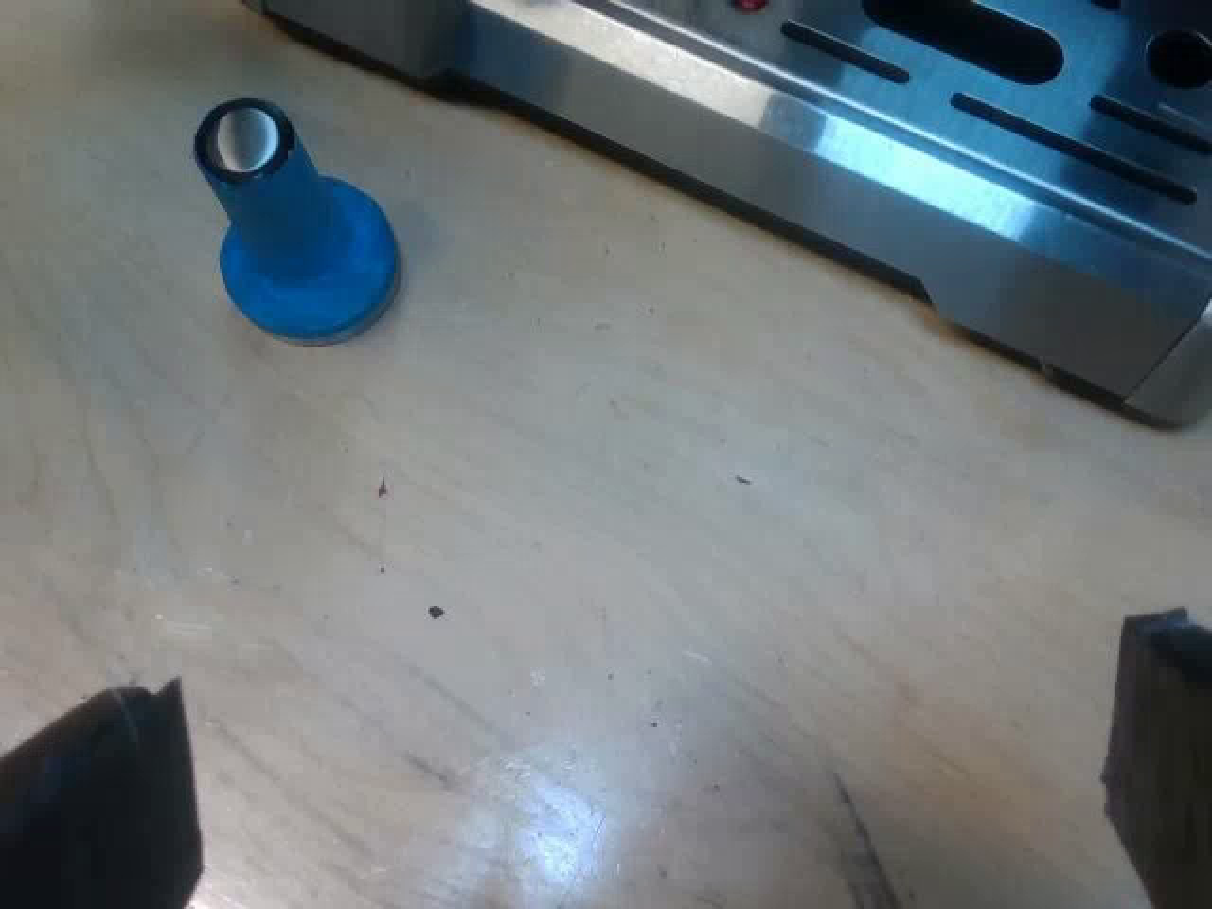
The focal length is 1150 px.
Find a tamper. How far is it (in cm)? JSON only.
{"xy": [296, 228], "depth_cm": 30.5}
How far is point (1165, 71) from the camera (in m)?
0.307
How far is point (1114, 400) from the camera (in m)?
0.338
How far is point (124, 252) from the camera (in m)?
0.353
